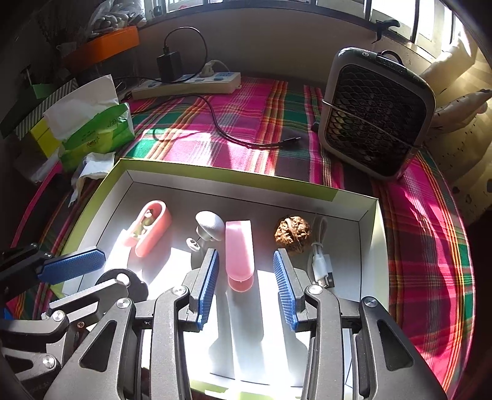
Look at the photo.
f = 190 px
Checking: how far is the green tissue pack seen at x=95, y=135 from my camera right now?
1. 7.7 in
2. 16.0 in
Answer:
1. 7.7 in
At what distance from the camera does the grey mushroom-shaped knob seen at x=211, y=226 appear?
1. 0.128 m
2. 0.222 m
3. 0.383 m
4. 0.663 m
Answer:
1. 0.128 m
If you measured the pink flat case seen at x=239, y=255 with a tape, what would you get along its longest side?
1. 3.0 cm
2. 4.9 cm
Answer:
2. 4.9 cm
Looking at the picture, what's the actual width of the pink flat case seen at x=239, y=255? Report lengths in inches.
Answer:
0.7 in
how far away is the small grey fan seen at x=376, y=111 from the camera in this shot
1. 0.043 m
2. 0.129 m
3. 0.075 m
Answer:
2. 0.129 m
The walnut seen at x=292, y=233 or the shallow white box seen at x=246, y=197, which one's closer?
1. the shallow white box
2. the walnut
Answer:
2. the walnut
